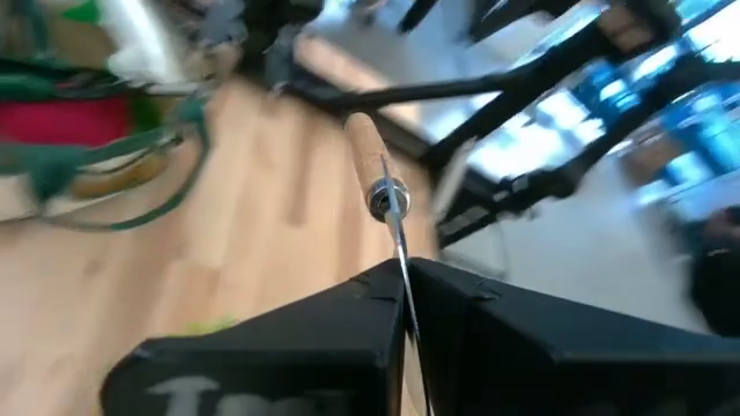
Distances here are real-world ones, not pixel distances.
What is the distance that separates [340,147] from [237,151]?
17.4 cm

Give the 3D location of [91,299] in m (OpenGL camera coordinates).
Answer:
(-0.228, -0.072, -0.301)

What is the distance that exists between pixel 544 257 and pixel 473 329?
9.740 feet

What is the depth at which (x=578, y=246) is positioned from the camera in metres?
3.201

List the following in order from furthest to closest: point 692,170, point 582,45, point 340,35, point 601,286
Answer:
point 692,170
point 601,286
point 340,35
point 582,45

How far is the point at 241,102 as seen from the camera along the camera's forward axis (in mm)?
500

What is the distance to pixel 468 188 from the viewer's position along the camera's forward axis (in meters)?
0.746

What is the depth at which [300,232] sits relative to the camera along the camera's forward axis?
46.2cm

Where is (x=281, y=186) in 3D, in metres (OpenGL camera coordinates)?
(-0.116, 0.032, -0.477)

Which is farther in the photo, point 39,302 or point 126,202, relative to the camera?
point 126,202

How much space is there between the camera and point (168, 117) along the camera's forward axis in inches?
10.28

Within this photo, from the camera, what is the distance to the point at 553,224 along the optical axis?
312.1cm

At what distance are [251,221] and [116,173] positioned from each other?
0.585 feet

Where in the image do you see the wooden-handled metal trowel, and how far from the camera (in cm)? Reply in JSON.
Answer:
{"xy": [372, 163], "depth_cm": 14.8}

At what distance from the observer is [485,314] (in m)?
0.060

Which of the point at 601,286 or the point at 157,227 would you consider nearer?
the point at 157,227

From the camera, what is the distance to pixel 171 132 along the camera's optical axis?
0.270 m

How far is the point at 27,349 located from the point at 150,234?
12.3cm
